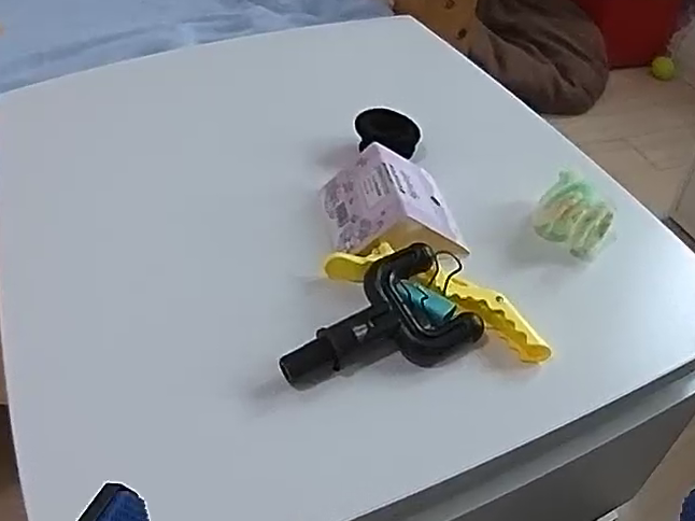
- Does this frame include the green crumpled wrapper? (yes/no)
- yes
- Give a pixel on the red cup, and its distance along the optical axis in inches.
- no red cup visible
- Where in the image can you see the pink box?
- 381,209
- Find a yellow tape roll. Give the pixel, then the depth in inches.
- no yellow tape roll in view
